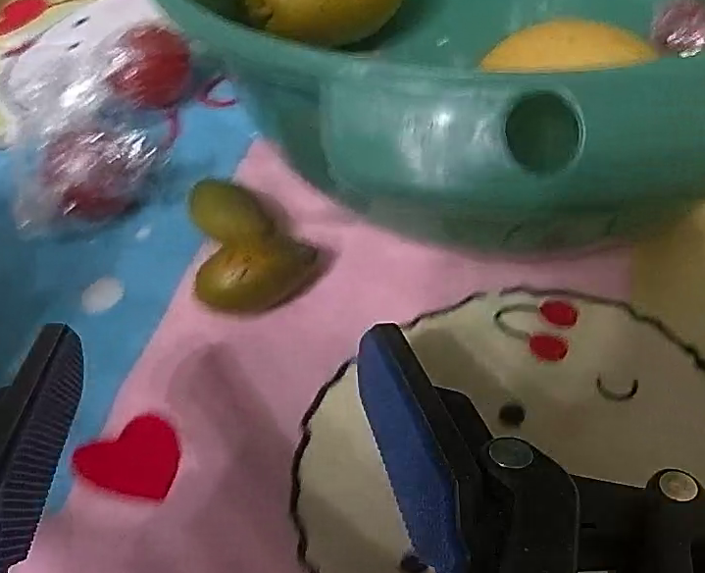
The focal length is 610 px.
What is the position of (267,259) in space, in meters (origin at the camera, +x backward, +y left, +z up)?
(-0.152, 0.022, 0.007)

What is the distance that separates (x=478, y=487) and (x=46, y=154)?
16.6 cm

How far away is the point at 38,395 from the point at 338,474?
69 mm

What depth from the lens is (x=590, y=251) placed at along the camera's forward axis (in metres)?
0.15

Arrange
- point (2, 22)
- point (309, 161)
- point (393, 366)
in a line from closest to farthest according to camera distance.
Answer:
point (393, 366) < point (309, 161) < point (2, 22)

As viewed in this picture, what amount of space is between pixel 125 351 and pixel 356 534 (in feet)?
0.26

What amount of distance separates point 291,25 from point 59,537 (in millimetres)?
168

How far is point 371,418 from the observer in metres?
0.12

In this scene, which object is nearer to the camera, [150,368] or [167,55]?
[150,368]

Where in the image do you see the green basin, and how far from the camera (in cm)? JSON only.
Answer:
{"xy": [429, 137], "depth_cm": 8.8}

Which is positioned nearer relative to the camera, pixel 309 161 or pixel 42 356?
pixel 42 356

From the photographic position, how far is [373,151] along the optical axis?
0.301 ft

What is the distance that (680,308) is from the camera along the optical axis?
0.14m

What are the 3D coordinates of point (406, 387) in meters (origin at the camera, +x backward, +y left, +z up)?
(-0.101, -0.009, -0.017)

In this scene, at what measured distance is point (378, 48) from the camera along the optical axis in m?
0.21

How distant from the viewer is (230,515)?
0.424 ft

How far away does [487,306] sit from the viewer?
15.1 centimetres

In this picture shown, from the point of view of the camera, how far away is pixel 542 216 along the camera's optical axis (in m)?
0.09
